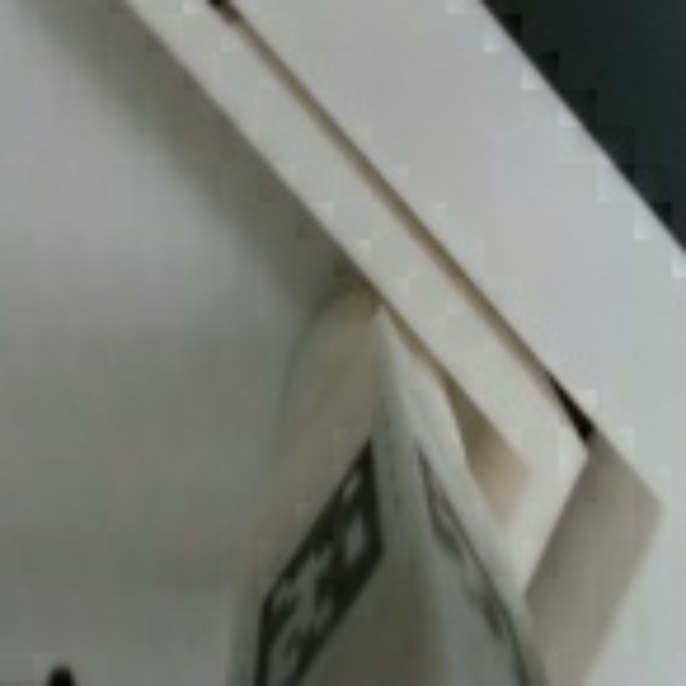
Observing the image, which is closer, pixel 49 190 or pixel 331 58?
pixel 331 58

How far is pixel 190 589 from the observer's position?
15.2cm

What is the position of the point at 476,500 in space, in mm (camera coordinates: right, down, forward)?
(20, 13, 109)

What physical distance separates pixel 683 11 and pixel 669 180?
18mm

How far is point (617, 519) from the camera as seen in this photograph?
130 millimetres

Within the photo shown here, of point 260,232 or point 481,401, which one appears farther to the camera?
point 260,232

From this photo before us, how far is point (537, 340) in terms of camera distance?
4.59 inches

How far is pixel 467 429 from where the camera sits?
125 millimetres

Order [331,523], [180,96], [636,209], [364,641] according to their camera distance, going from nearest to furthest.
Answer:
1. [364,641]
2. [331,523]
3. [636,209]
4. [180,96]

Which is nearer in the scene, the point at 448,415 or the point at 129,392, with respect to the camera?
the point at 448,415

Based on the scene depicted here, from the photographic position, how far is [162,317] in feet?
0.466

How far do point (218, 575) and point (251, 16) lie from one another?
0.070 meters

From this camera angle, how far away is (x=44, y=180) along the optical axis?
0.137m

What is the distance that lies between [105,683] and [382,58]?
9.5 centimetres

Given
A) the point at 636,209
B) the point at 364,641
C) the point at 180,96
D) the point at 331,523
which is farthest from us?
the point at 180,96

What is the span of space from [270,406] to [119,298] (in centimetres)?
3.1

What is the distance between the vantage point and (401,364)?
10.8 centimetres

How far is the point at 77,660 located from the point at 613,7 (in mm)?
128

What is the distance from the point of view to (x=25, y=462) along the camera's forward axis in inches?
5.75

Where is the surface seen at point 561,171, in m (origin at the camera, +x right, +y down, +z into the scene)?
(0.033, -0.015, 0.112)

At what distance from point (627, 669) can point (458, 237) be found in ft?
0.172

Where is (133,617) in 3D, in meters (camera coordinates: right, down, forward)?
(-0.043, 0.032, 0.152)

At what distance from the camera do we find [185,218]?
139mm
